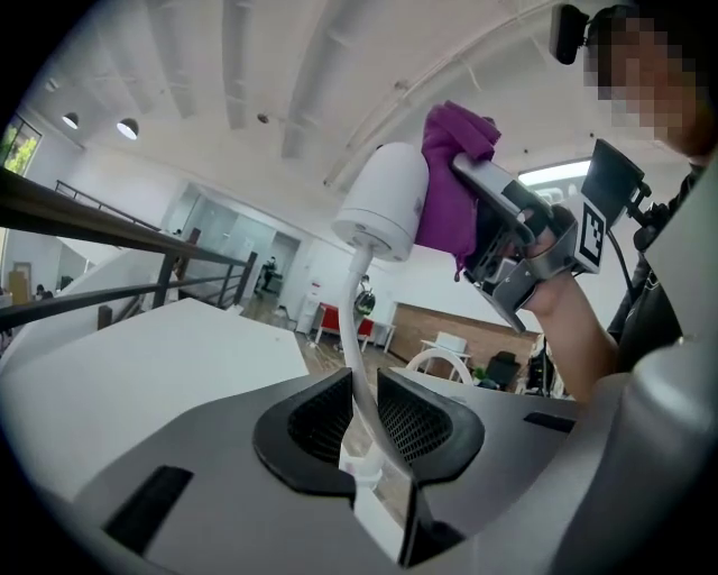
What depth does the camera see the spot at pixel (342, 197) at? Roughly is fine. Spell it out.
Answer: four hundred seventeen centimetres
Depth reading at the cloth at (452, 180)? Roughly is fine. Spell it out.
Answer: thirteen centimetres
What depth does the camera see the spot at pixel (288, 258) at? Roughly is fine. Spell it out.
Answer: five hundred forty-two centimetres
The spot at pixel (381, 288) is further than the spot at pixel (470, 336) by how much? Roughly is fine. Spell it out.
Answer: one hundred ninety-one centimetres
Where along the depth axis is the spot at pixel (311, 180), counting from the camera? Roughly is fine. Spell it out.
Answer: three hundred seventy-five centimetres
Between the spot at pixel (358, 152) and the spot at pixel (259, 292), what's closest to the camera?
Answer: the spot at pixel (358, 152)
